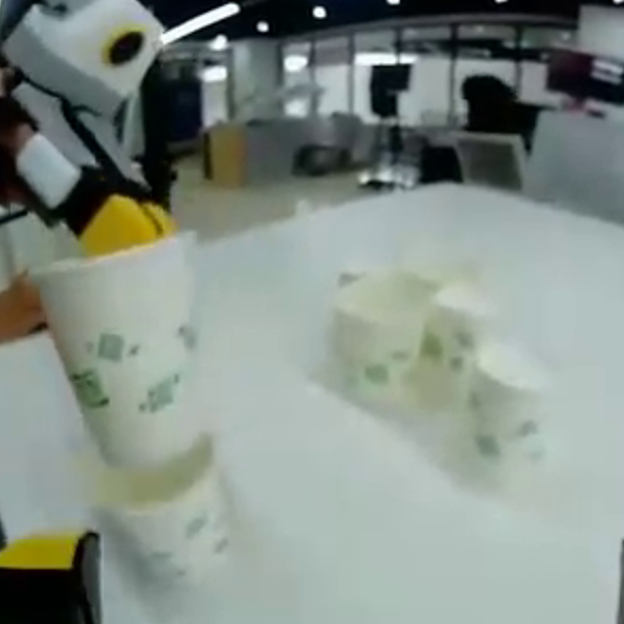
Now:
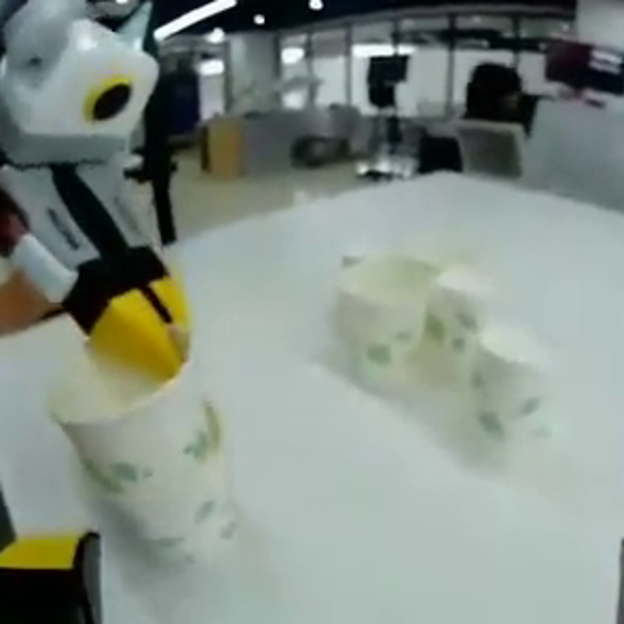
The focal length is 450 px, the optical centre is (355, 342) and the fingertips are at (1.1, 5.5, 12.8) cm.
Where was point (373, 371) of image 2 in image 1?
[370, 390]
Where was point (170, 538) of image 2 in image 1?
[162, 553]
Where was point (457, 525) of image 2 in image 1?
[452, 546]
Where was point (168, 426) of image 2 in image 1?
[163, 434]
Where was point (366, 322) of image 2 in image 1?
[364, 341]
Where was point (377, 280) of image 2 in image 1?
[375, 298]
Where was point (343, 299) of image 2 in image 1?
[340, 317]
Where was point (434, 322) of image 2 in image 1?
[432, 341]
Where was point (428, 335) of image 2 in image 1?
[425, 354]
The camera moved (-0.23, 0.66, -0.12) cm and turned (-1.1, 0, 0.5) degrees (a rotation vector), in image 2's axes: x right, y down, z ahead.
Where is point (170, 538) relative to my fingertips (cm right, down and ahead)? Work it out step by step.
Same point in image 1: (162, 553)
Lens distortion: too large to triangulate
Estimated depth: about 19.3 cm
Right of the camera: about -9.1 cm
Down from the camera: about 9.6 cm
Offset = (right, down, depth) - fingertips = (-9.1, 9.6, 19.3) - (1.1, 5.5, 12.8) = (-10.2, 4.1, 6.5) cm
Between the fingers? no
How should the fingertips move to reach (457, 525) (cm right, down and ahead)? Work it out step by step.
Same point in image 1: (452, 546)
Lens distortion: too large to triangulate
Estimated depth: about 24.1 cm
Right of the camera: about 5.9 cm
Down from the camera: about 10.6 cm
Offset = (right, down, depth) - fingertips = (5.9, 10.6, 24.1) - (1.1, 5.5, 12.8) = (4.8, 5.1, 11.3) cm
Between the fingers? no
